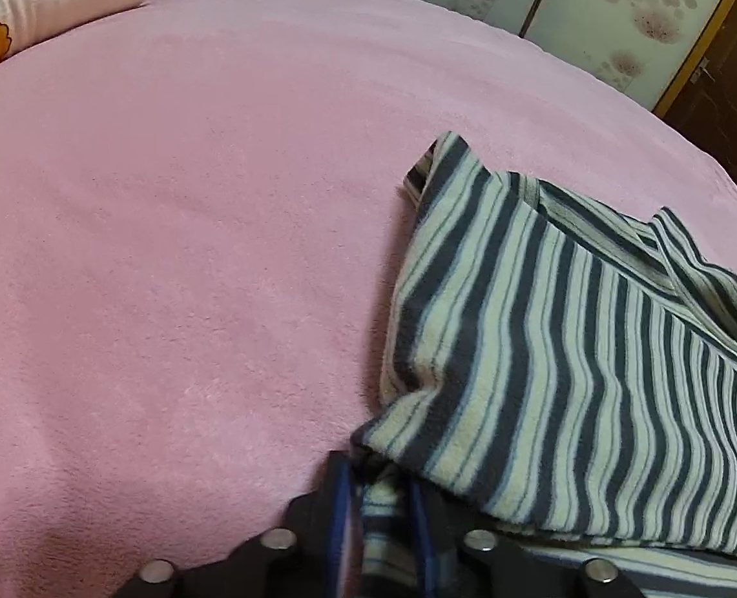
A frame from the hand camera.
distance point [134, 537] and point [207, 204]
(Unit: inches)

5.3

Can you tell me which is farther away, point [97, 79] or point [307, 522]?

point [97, 79]

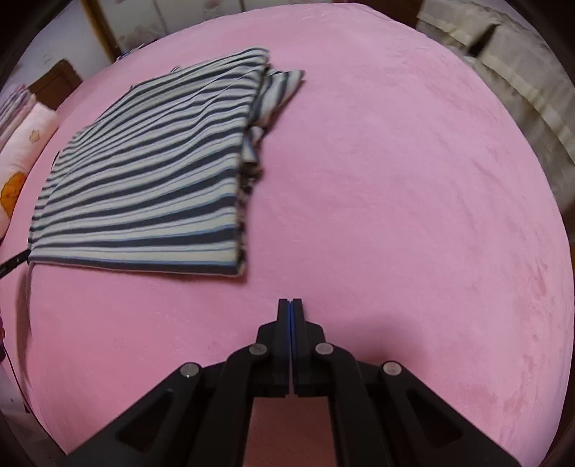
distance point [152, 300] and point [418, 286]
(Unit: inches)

7.1

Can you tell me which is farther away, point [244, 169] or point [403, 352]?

point [244, 169]

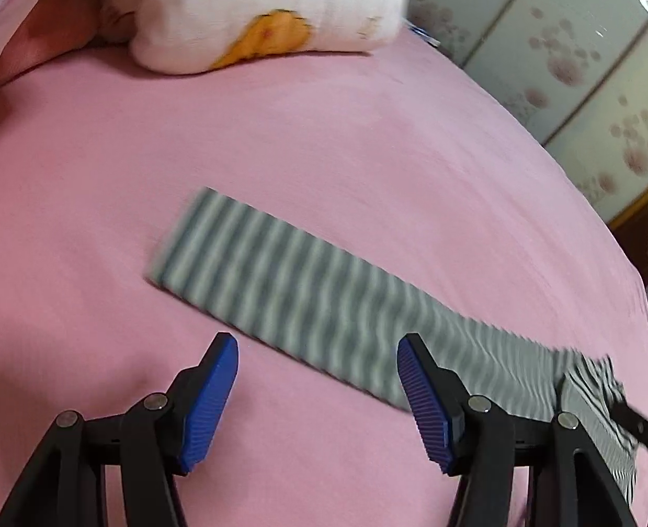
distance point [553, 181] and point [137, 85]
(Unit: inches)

47.3

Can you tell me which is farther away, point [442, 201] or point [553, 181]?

point [553, 181]

